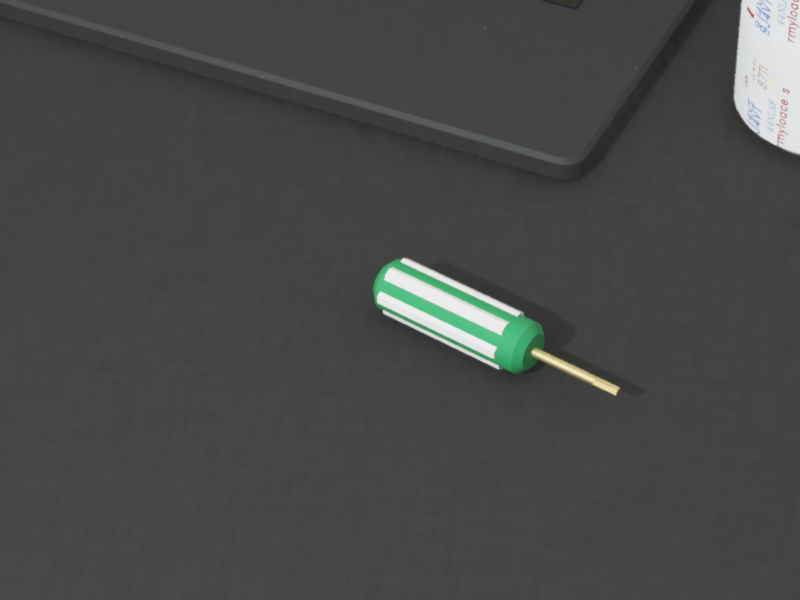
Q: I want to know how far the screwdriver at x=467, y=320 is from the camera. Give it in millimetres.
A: Approx. 846 mm
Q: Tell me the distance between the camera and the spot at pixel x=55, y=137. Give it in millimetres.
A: Approx. 966 mm
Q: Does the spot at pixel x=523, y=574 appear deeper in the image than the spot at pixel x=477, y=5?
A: No
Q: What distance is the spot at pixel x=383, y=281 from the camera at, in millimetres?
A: Approx. 864 mm
